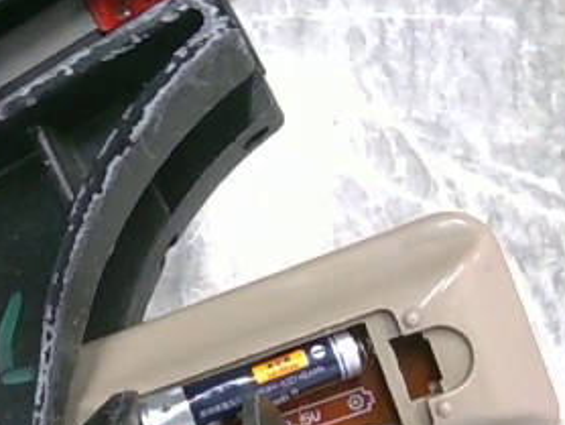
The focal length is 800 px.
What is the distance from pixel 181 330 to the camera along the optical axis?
153 millimetres

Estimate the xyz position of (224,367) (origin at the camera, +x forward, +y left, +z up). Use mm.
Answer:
(149, 11, -29)

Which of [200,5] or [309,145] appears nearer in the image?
[200,5]

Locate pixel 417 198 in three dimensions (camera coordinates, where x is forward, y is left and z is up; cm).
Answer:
(37.8, -6.2, 0.6)

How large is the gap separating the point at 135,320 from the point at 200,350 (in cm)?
3.5

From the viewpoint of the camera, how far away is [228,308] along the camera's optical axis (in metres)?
0.153

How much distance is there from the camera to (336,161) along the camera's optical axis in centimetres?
37.5

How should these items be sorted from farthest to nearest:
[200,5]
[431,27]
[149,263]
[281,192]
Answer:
[431,27], [281,192], [149,263], [200,5]

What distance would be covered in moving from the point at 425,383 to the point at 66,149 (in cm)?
7.7

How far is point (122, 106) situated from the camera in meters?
0.140

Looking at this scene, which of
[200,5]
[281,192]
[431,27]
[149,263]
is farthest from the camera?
[431,27]

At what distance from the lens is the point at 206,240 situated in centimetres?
35.5

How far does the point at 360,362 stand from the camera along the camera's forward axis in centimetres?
14.7

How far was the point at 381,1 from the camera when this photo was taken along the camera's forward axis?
0.398 meters

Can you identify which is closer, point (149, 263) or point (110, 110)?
point (110, 110)

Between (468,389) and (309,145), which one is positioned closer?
(468,389)

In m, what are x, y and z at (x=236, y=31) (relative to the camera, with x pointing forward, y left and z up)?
(0.131, 0.008, 0.028)

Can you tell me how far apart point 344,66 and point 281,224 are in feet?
0.269

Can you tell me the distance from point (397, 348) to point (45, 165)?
71 millimetres

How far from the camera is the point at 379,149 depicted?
380 millimetres

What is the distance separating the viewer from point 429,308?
0.145 metres

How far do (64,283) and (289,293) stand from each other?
0.138ft
